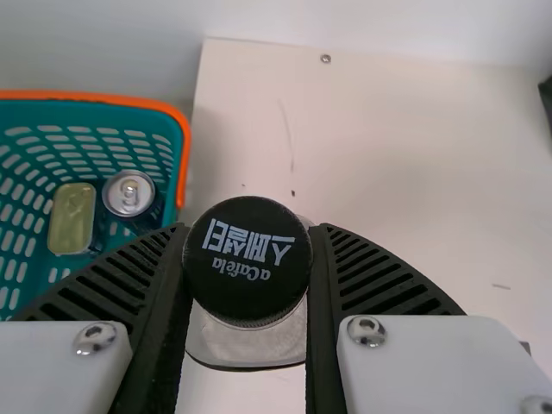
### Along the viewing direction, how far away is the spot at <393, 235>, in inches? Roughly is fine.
Close to 15 in.

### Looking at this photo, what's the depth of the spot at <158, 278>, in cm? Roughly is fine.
Somewhere near 9 cm.

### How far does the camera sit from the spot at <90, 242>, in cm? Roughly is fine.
That's 45 cm.

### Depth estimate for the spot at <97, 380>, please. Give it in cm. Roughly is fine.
I'd say 6 cm.

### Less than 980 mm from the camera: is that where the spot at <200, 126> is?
yes

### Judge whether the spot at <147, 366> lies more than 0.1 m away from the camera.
no

